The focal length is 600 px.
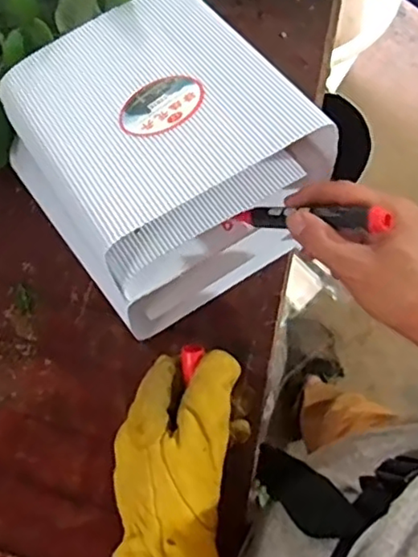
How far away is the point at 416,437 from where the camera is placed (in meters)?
0.415

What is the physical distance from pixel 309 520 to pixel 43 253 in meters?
0.329

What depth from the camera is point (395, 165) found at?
55.13 inches

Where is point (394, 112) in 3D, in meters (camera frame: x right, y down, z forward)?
(0.433, -0.395, 1.425)

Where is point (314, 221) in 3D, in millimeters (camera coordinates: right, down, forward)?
(70, -40, 414)

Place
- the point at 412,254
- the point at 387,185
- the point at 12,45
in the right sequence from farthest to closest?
the point at 387,185 > the point at 12,45 > the point at 412,254

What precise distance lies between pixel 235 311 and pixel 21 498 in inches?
9.14

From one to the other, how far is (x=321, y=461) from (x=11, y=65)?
15.51 inches

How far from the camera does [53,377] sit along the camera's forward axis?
1.726 feet

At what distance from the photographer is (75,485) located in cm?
49.6

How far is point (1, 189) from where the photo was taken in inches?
22.77

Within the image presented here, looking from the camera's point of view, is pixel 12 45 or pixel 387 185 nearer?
pixel 12 45

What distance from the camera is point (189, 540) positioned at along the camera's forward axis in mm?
403

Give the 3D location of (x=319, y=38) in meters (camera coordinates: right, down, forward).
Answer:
(0.120, -0.263, 0.641)

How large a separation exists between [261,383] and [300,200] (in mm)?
168

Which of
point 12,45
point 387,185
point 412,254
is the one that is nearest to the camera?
point 412,254

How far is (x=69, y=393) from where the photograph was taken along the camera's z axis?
52.2 centimetres

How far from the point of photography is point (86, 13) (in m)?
0.493

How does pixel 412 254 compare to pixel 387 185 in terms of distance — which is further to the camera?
pixel 387 185

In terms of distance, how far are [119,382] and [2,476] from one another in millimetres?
118

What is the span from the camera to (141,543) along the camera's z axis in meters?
0.403

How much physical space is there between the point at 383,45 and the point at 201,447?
1.485 m
